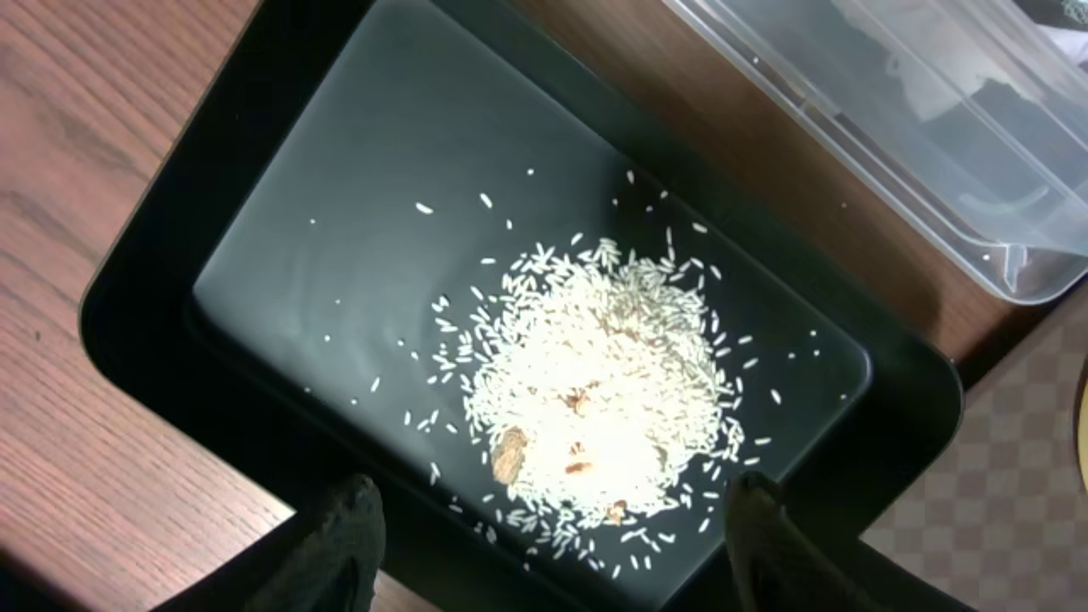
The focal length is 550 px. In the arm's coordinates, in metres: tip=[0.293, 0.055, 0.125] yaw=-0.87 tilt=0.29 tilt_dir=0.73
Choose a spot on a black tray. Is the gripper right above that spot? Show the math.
Black tray: pixel (429, 124)
Where the gripper would land: (549, 338)
Offset right in the picture ≈ -0.047 m
Offset up in the picture ≈ 0.083 m
Picture right, in the arm's axes = (cos(yaw), sin(yaw)) = (cos(-0.87), sin(-0.87)) = (0.645, -0.764)
Picture up, in the arm's axes = (-sin(yaw), cos(yaw)) = (0.764, 0.645)
Move = offset right × picture right + offset up × picture up = -0.047 × (0.645, -0.764) + 0.083 × (0.764, 0.645) = (0.033, 0.089) m
New position = tip + move = (0.293, 0.055) + (0.033, 0.089) = (0.326, 0.144) m
Length of the move = √(0.033² + 0.089²) = 0.095 m
Lined up (within 0.02 m)? 0.095 ≥ 0.02, so no
